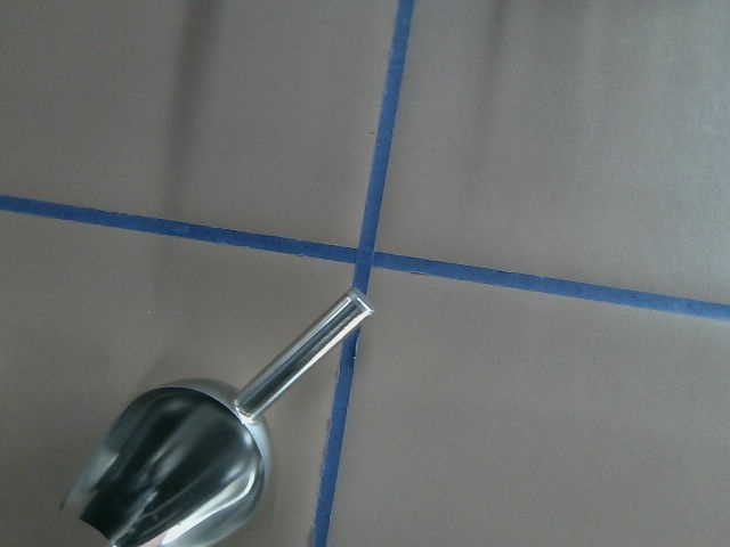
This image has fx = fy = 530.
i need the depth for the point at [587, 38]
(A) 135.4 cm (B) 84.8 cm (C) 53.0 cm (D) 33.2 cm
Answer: D
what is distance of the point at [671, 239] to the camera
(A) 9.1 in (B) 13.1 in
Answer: B
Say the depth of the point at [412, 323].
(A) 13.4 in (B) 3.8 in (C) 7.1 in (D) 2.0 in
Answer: A
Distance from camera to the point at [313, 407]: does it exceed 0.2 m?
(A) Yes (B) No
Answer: A
